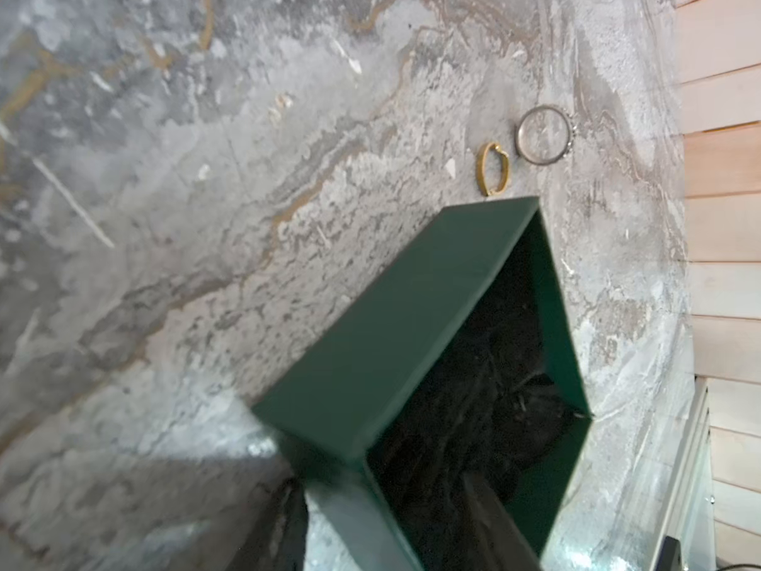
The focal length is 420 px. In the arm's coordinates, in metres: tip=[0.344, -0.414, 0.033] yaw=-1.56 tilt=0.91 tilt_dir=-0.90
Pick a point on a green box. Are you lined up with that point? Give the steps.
Green box: pixel (339, 396)
Going straight down, the gripper lands at: (338, 471)
Error right in the image ≈ -0.017 m
Error up in the image ≈ 0.024 m
Image right, in the arm's axes = (cos(yaw), sin(yaw)) = (cos(-1.56), sin(-1.56)) = (0.011, -1.000)
Image up, in the arm's axes = (-sin(yaw), cos(yaw)) = (1.000, 0.011)
Move = error right × image right + error up × image up = -0.017 × (0.011, -1.000) + 0.024 × (1.000, 0.011) = (0.024, 0.017) m
New position = tip + move = (0.344, -0.414) + (0.024, 0.017) = (0.368, -0.397) m
Distance to move = √(0.024² + 0.017²) = 0.029 m
Lined up (within 0.02 m)? 0.029 ≥ 0.02, so no
